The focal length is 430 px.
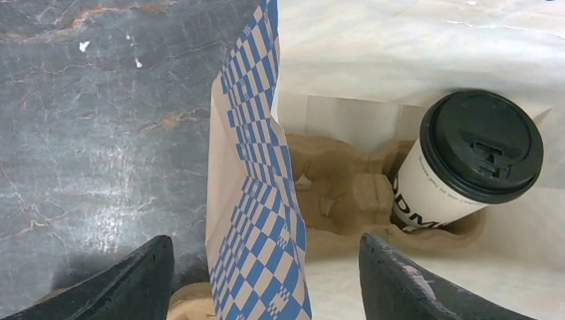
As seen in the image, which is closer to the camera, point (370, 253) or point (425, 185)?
point (370, 253)

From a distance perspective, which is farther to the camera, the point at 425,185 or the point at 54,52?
the point at 54,52

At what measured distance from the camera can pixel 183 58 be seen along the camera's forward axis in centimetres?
39.4

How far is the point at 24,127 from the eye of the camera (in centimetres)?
36.9

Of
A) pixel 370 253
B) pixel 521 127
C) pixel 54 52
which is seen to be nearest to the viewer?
pixel 370 253

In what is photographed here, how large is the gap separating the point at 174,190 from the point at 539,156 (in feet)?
0.98

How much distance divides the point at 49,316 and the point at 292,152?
327mm

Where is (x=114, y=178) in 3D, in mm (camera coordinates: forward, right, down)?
(387, -153, 17)

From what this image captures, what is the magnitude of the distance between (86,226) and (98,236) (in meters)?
0.01

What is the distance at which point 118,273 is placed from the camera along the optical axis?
0.10 m

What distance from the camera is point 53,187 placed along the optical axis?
376 mm

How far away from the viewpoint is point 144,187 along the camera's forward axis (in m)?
0.39

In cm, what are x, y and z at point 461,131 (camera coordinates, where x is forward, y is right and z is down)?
(31.4, 12.8, -2.0)

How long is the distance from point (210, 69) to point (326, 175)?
146mm

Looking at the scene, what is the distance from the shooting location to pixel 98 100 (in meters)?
0.38

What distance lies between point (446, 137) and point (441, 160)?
17 millimetres

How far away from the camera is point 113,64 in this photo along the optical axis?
381 mm

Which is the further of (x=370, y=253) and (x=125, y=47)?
(x=125, y=47)

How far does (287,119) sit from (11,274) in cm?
29.0

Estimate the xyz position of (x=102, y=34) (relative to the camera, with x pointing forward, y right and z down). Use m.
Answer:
(0.378, -0.158, -0.109)

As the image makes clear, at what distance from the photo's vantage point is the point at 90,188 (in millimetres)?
383

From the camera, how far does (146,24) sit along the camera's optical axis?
0.39 m

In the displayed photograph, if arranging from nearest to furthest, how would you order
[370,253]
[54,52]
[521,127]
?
[370,253] → [521,127] → [54,52]
